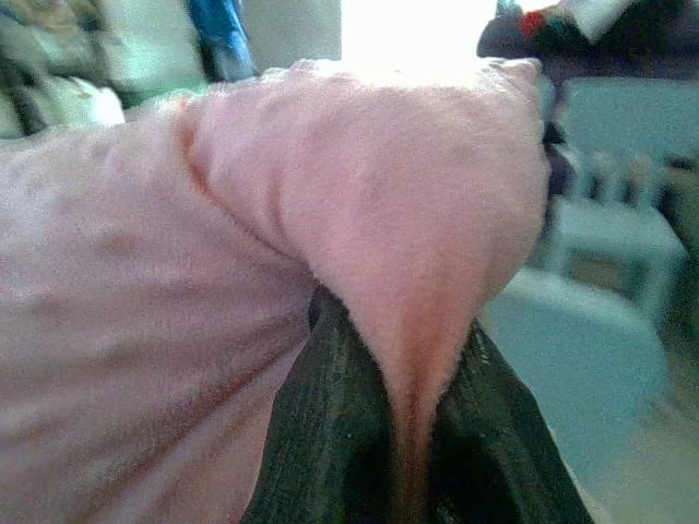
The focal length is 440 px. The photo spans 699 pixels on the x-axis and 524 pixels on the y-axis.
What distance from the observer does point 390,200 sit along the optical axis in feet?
0.238

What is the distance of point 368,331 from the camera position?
6.6 cm

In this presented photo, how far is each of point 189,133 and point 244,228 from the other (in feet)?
0.118

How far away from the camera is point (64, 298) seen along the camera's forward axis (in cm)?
10.3

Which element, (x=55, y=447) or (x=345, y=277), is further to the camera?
(x=55, y=447)

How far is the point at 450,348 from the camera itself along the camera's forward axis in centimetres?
6.4

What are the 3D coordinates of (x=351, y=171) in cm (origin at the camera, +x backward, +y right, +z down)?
(-7.8, 0.0, -1.6)

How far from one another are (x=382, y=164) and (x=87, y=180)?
0.293 feet

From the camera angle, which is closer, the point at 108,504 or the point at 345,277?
the point at 345,277

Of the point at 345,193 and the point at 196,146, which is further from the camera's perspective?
the point at 196,146

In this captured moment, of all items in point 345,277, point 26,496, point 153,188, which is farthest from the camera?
point 153,188

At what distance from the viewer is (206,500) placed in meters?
0.090

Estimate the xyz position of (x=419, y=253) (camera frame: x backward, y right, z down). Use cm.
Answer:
(-6.7, 1.0, -0.1)

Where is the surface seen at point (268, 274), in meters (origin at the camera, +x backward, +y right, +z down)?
(-0.104, -0.020, 0.003)

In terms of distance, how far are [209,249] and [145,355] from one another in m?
0.028

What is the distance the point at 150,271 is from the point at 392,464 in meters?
0.073

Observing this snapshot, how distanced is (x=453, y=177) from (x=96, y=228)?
89 mm

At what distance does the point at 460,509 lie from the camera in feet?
0.205

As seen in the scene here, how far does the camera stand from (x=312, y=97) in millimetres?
94

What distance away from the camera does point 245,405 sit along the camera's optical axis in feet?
0.328

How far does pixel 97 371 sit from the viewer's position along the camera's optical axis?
3.87 inches

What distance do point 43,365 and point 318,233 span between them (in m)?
0.071

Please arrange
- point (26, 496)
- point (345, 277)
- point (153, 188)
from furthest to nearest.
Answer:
point (153, 188), point (26, 496), point (345, 277)
